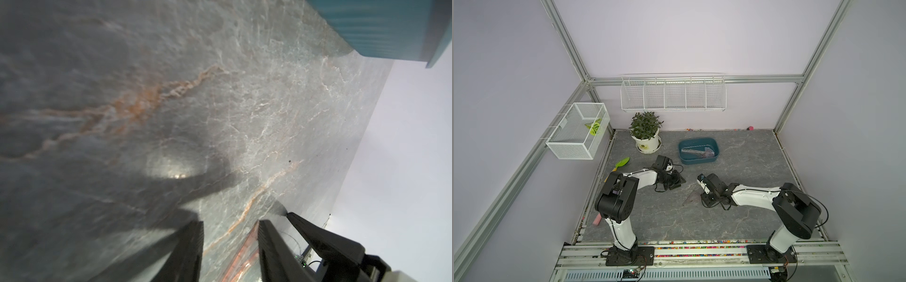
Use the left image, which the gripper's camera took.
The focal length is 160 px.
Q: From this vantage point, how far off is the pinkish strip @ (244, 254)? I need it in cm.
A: 16.0 cm
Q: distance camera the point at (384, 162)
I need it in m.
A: 0.514 m
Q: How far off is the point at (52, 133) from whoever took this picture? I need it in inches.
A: 1.7 in
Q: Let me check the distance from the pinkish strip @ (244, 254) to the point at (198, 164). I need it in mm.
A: 128 mm
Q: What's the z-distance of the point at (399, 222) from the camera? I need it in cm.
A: 49.9 cm
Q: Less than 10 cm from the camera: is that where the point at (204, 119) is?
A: Yep
